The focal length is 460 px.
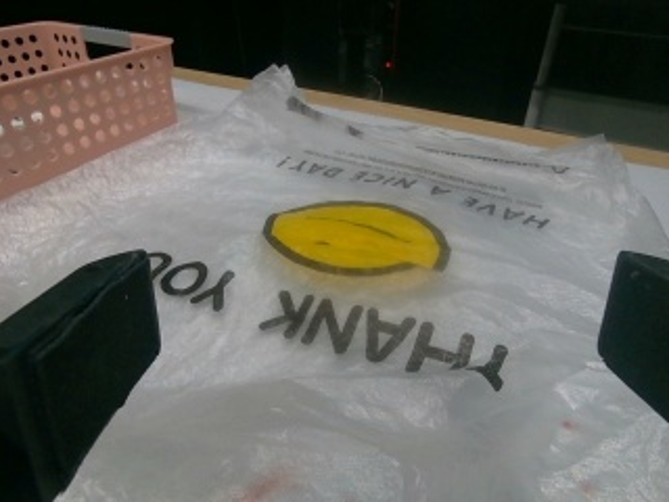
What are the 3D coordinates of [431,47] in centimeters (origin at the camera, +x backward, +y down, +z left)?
(-178.1, -80.3, -38.4)

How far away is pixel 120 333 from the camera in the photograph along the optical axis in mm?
75

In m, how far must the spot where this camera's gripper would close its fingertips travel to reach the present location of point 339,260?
0.158

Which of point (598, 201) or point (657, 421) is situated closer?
point (657, 421)

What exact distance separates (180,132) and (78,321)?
1.341ft

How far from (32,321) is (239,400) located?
14.4cm

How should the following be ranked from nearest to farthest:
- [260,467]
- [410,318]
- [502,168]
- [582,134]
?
[260,467], [410,318], [502,168], [582,134]

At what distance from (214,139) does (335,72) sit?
53.55 inches

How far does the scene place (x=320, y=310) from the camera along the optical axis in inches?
9.38

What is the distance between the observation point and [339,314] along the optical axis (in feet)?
0.772

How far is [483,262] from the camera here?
26.8cm

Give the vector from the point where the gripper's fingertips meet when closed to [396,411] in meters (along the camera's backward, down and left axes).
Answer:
(-0.077, 0.060, -0.016)

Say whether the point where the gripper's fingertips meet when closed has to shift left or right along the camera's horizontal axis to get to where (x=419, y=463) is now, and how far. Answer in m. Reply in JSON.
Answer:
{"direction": "right", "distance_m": 0.022}

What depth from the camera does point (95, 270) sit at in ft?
0.254

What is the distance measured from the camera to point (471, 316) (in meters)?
0.233

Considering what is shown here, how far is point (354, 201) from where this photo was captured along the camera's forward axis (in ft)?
1.067

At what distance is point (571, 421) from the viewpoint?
0.602ft

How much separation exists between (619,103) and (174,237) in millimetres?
1565

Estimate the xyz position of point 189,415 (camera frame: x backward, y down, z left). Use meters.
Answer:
(-0.190, 0.069, 0.061)

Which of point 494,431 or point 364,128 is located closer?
point 494,431

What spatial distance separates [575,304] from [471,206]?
10.4cm

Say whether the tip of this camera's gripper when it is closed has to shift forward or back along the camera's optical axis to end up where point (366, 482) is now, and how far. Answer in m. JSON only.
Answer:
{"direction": "forward", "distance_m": 0.053}

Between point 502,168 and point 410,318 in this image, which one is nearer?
point 410,318

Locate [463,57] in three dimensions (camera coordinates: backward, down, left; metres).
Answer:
(-1.693, -0.725, -0.482)

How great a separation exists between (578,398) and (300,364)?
122mm

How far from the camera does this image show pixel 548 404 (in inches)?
7.48

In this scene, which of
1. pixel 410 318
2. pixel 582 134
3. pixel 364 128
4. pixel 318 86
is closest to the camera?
pixel 410 318
